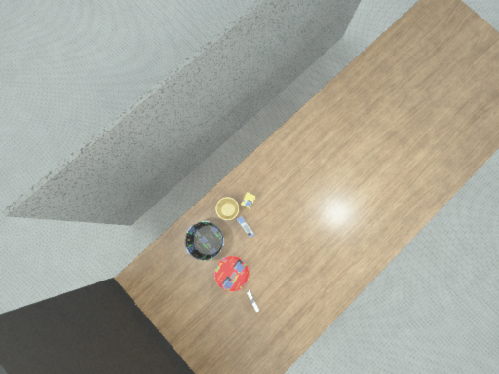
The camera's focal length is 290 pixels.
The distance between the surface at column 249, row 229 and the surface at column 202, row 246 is 19.4 cm.
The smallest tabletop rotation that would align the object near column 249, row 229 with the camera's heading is 41 degrees.
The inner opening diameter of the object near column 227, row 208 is 8.2 cm.
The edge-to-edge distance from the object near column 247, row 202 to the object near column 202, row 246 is 11.5 cm.
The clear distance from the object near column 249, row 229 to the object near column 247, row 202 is 3.6 cm.
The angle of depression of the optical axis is 81 degrees.
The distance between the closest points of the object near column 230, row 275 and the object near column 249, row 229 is 8.5 cm.
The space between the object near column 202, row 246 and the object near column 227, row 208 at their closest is 3.2 cm.
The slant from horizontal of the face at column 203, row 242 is 0 degrees.
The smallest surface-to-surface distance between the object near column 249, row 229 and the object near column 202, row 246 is 7.1 cm.
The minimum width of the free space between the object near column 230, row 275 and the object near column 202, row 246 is 2.8 cm.
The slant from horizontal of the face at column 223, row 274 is 1 degree.
